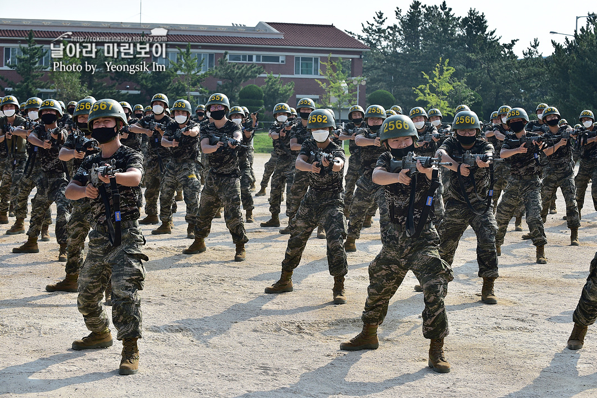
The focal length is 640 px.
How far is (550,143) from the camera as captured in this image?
12403 millimetres

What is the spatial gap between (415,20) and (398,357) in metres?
63.1

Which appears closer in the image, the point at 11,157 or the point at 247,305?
the point at 247,305

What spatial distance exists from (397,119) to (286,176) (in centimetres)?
831

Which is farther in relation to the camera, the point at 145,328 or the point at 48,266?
the point at 48,266

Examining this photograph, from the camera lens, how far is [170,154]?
41.5ft

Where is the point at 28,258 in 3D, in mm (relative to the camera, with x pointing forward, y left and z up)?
(10448, 4422, -972)

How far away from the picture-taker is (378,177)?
6210 mm

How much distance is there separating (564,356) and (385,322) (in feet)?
6.64

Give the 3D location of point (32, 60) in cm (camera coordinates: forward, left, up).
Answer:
(4468, 1867, 972)

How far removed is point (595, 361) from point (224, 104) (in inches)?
276

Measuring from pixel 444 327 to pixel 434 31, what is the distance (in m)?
60.5

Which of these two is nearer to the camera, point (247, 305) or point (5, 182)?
point (247, 305)

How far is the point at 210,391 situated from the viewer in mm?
5488

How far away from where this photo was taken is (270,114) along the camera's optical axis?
51633mm

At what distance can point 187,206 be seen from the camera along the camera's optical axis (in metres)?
12.3

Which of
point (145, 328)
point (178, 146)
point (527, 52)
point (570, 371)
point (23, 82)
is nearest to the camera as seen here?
point (570, 371)

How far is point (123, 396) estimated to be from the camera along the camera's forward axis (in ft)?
17.4

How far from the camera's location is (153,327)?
7.23 m

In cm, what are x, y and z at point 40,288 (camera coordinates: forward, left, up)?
(874, 354, -123)

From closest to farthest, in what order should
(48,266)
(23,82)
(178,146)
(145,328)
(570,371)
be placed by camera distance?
(570,371) → (145,328) → (48,266) → (178,146) → (23,82)

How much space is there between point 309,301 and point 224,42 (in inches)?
1874

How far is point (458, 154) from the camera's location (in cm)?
851
